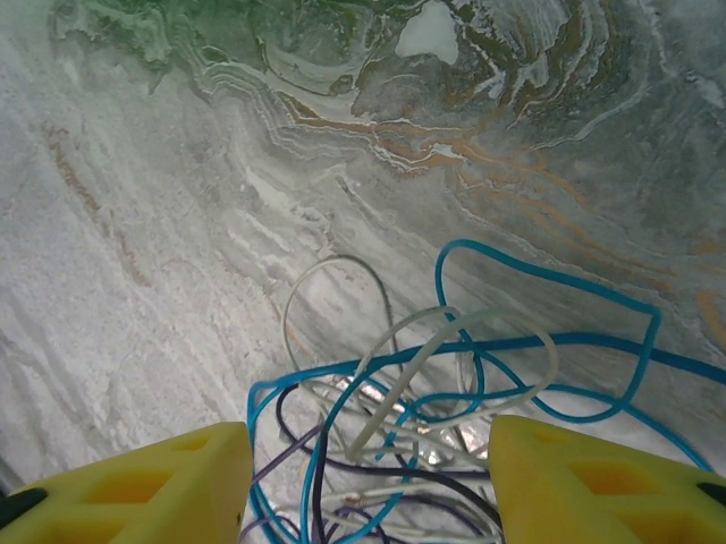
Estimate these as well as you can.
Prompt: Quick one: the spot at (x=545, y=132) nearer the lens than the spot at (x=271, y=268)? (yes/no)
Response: Yes.

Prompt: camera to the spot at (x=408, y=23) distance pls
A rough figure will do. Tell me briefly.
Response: Somewhere near 14 centimeters.

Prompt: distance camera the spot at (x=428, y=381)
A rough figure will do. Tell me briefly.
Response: Around 14 centimeters.

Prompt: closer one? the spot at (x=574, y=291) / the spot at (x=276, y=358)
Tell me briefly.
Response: Looks like the spot at (x=574, y=291).

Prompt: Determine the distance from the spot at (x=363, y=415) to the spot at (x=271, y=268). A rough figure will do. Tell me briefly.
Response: Roughly 7 centimeters.

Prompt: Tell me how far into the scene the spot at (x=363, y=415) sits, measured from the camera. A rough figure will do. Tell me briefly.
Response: It's about 15 centimeters away.

